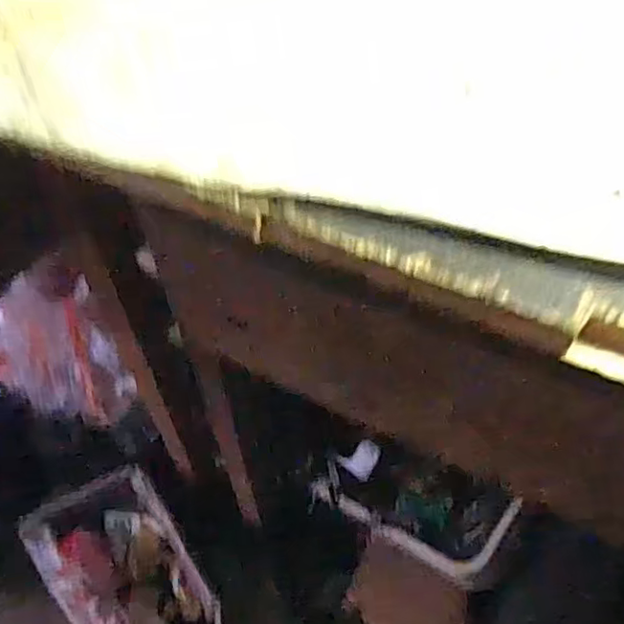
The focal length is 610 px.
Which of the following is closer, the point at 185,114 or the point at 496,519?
the point at 185,114

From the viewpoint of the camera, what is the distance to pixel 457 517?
2.264ft

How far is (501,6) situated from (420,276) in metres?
0.214

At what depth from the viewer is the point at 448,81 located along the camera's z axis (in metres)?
0.341

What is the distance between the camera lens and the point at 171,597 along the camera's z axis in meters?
0.806

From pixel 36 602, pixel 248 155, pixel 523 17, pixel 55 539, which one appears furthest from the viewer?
pixel 36 602

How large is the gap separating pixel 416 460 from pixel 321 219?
0.513 metres

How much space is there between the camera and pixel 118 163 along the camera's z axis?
316 millimetres

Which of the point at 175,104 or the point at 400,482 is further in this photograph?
the point at 400,482

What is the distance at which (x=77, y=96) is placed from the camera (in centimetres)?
34.5

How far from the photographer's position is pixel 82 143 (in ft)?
1.065

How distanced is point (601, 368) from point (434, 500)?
0.502 metres

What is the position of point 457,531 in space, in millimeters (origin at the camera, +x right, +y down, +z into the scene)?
(169, 256, 685)

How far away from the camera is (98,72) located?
0.357m

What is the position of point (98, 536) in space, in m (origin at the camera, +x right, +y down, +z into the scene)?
(-0.310, 0.326, 0.838)

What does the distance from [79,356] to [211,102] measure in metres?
0.730

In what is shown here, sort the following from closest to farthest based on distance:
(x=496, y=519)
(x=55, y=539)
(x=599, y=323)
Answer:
(x=599, y=323) < (x=496, y=519) < (x=55, y=539)

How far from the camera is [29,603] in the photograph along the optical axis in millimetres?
919

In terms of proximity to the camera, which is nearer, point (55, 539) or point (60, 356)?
point (55, 539)

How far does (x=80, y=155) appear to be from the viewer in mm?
323

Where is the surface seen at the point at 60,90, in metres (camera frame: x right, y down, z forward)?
(-0.136, -0.117, 0.350)

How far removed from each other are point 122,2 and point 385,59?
16.9 cm

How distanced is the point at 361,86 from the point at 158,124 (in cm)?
10.8
